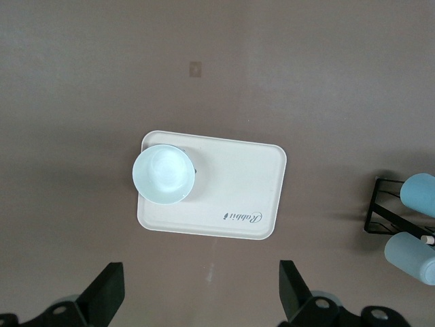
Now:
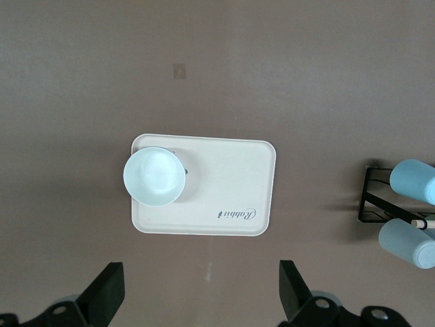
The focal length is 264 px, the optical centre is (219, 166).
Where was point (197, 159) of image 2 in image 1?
[207, 159]
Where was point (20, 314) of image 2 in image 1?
[19, 302]
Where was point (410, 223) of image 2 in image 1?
[419, 238]
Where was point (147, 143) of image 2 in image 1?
[158, 140]
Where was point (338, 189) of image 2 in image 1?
[346, 198]
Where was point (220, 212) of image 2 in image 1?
[226, 214]
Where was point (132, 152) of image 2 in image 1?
[143, 149]
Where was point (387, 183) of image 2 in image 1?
[397, 196]
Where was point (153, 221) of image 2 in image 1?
[159, 219]
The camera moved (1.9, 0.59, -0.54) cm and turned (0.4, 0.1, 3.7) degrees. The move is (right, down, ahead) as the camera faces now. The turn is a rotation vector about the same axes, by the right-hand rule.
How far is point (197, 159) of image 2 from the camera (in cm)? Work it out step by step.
Match in image 1: (207, 159)
Lens distortion: small
Without the rotation = (207, 159) rotated by (-0.4, -0.1, -3.7) degrees = (206, 162)
Shift in x = 206 − 197 = 9 px, too small to triangulate
Depth by eye ≈ 56.9 cm
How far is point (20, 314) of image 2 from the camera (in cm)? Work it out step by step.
Match in image 1: (19, 302)
Lens distortion: small
Without the rotation = (19, 302) rotated by (-0.4, -0.1, -3.7) degrees = (27, 317)
Shift in x = 27 − 20 = 7 px, too small to triangulate
Depth by eye ≈ 61.6 cm
